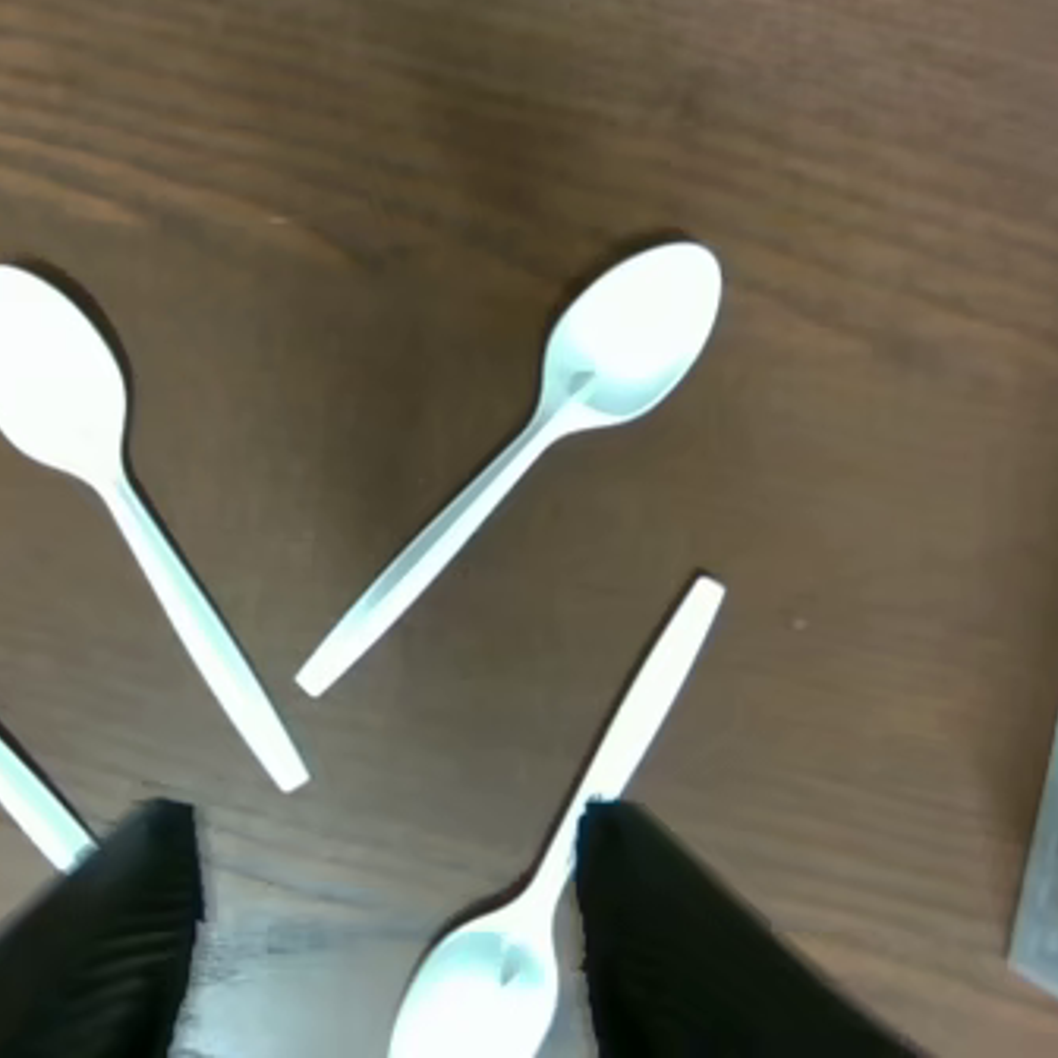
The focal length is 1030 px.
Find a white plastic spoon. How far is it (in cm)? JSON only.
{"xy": [36, 351], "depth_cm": 28.8}
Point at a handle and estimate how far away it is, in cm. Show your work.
Pixel: (196, 621)
Opposite edges: (113, 482), (295, 785)
Size in the image = √((295 - 113)² + (785 - 482)²) = 353 px
Physical size ≈ 9.9 cm
Depth = focal length × physical size / size in the image = 1030 × 9.9 / 353 = 28.9 cm
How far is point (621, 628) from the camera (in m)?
0.293
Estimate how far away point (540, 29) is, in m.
0.320
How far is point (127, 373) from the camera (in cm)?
30.1
